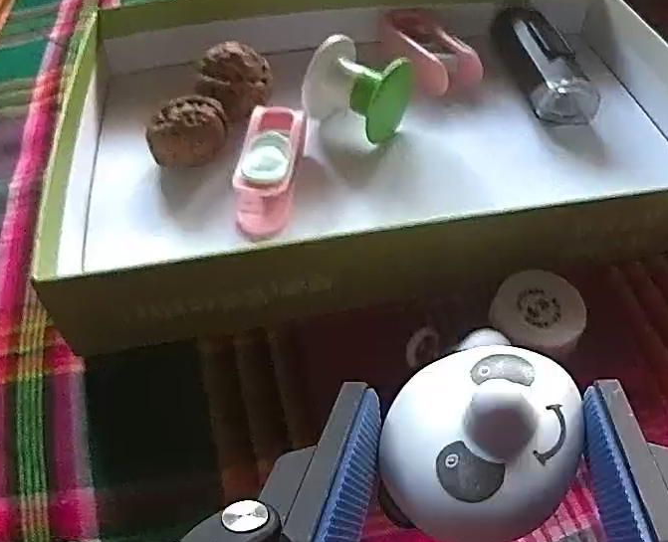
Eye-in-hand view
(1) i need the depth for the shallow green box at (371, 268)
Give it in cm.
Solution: Approximately 16.5 centimetres
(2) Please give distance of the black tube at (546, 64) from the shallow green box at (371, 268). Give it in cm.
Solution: Approximately 13.1 centimetres
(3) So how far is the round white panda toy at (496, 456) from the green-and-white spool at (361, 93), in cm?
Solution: Approximately 14.5 centimetres
